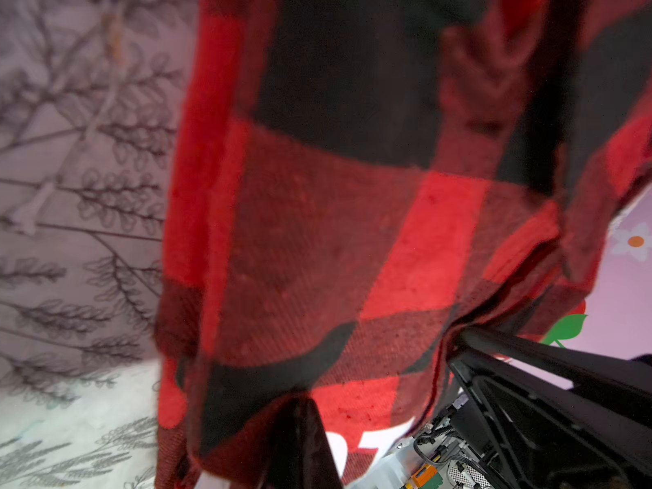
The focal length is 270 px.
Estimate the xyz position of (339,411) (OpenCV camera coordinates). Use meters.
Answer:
(0.005, 0.060, 0.104)

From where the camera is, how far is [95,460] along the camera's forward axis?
0.086 meters

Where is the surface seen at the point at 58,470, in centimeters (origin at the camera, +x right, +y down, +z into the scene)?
(-8.7, 6.9, 7.9)

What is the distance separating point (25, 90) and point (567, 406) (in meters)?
0.196

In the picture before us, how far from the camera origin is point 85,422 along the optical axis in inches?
3.00

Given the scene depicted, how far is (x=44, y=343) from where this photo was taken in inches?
2.33

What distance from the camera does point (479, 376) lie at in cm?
14.7

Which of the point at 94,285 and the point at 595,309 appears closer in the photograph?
the point at 94,285

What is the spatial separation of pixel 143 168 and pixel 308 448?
0.073 metres

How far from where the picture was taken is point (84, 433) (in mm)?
78

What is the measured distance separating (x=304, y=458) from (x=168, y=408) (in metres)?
0.056

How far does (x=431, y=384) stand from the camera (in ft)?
0.456

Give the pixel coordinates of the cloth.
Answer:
[325,236]

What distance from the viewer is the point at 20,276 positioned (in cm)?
5.1

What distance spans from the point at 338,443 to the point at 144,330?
8.8 centimetres

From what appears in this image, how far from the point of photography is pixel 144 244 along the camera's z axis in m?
0.062

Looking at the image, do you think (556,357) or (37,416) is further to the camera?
(556,357)

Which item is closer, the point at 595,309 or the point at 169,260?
the point at 169,260
